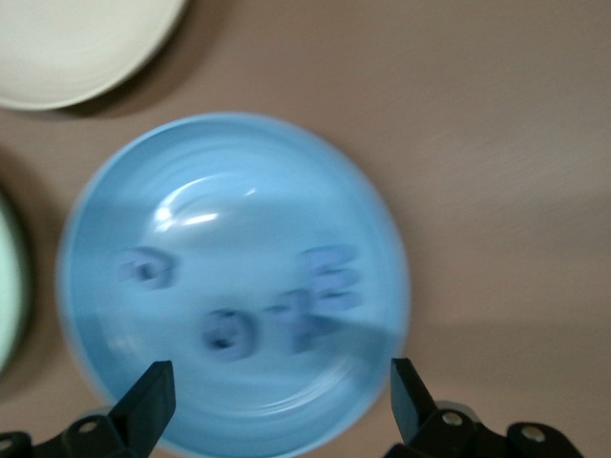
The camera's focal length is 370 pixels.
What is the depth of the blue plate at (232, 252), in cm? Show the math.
True span: about 20.3 cm
Edge pixels: (60, 285), (408, 285)
Apparent span = 408 - 60 = 348 px
Distance from the camera = focal length * true span / apparent span = 370 * 20.3 / 348 = 21.6 cm
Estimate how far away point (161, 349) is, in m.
0.234
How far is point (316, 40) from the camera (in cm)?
21.1
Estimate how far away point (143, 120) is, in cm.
23.2
